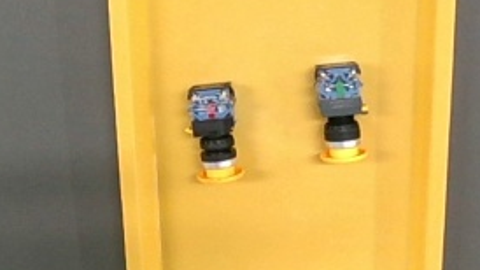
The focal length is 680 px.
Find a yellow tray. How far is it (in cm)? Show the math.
Position in the image: (309, 248)
Opposite edges: (118, 141), (447, 141)
Span in pixels = 447 - 118 = 329 px
Actual span: about 26.3 cm
Depth = focal length * actual span / span in pixels = 680 * 26.3 / 329 = 54.4 cm
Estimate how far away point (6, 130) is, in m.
0.573
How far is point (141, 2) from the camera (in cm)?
53.3
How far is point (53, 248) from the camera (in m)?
0.598
